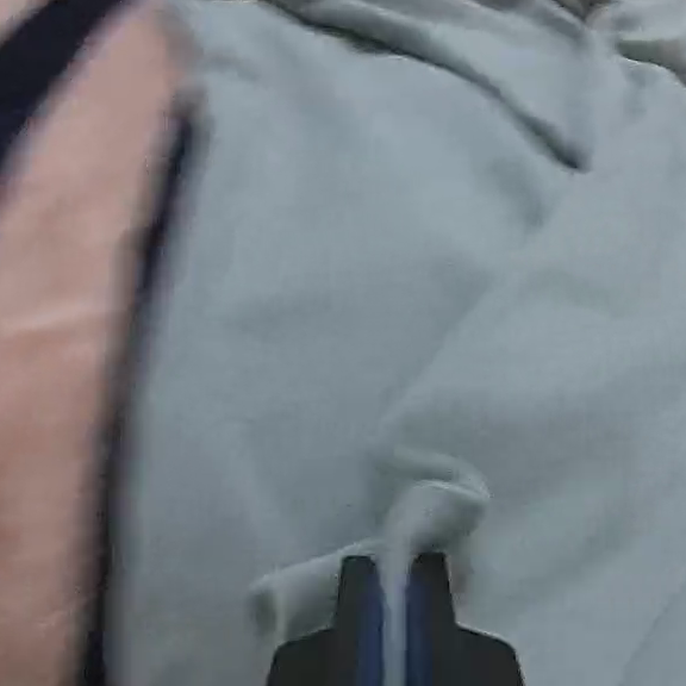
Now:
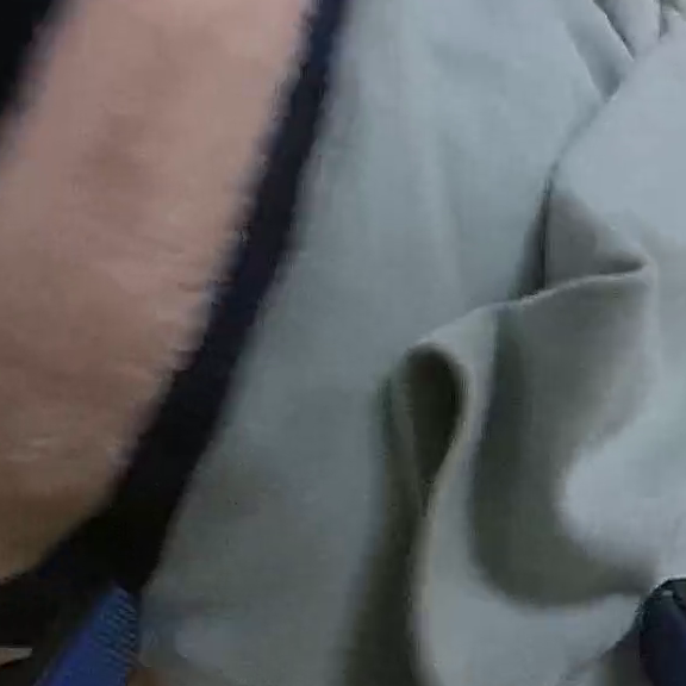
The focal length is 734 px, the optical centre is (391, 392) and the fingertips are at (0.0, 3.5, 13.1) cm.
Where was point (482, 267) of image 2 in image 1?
[316, 519]
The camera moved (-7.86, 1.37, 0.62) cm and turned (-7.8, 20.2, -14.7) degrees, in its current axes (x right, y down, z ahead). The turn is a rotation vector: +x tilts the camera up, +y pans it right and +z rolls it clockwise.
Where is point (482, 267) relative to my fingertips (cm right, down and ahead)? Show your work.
Match in image 1: (316, 519)
Lens distortion: small
Without the rotation = (316, 519) rotated by (7.8, -20.2, 14.7) degrees = (17, 365)
Shift in x = 17 - 482 = -465 px
Pixels from centre = 17 - 391 = -374 px
Depth = (focal length · move right - pixels from centre · move ahead) / shift = (734 · (-7.86) - (-374) · 0.62) / (-465) = (-5769.24 - (-231.88)) / (-465) = -5537.36 / (-465) = 11.9 cm
Right of the camera = (x - centre x) · depth / focal length = (482 - 391) · 11.9 / 734 = 1.5 cm
Down from the camera = (y - centre y) · depth / focal length = (267 - 392) · 11.9 / 734 = -2.0 cm
Offset = (right, down, depth) - fingertips = (1.5, -2.0, 11.9) - (0.0, 3.5, 13.1) = (1.5, -5.5, -1.2) cm
If I closed now, would that point be between the fingertips? no
